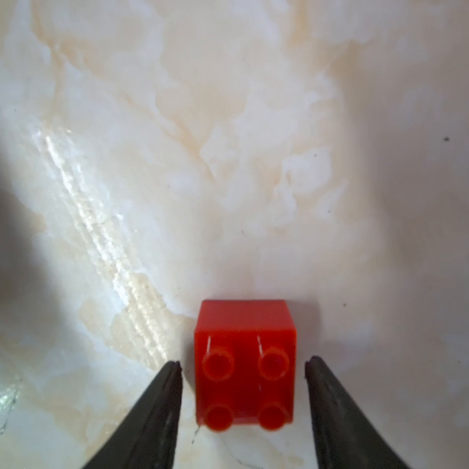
With depth held fixed, what translation aligns the gripper with the small red brick near x=246, y=333?
0.000 metres left / 0.025 metres up
Distance of the small red brick near x=246, y=333 from the lens?
0.081 metres
